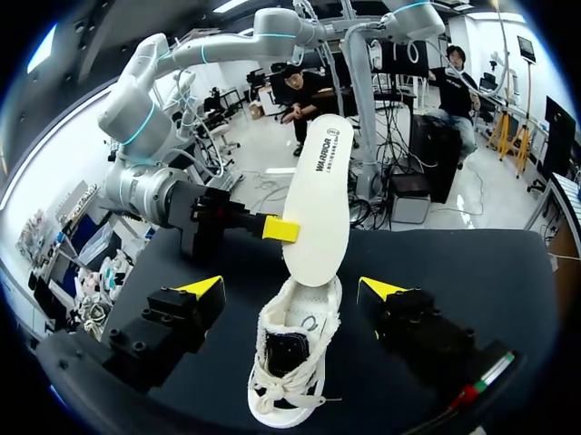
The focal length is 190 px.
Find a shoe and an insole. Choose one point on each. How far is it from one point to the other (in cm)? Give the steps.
Shoe: at (300, 322), depth ≈ 25.5 cm
Insole: at (318, 201), depth ≈ 22.3 cm
Difference in the image plane ≈ 17.9 cm
Depth difference = 25.5 - 22.3 = 3.2 cm
Distance = √(difference in the image plane² + depth difference²) = √(17.9² + 3.2²) = 18.2 cm
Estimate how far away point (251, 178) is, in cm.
208.2
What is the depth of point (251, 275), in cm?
33.8
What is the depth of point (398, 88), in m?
1.029
